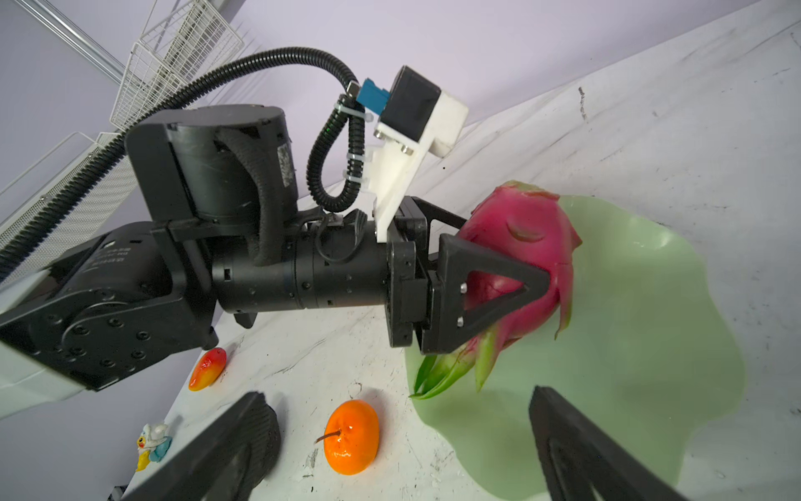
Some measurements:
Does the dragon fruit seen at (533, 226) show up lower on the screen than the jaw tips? no
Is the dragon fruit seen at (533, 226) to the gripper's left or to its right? right
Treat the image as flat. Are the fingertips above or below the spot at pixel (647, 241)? below
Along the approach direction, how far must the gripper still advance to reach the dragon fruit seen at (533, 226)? approximately 10.5 cm
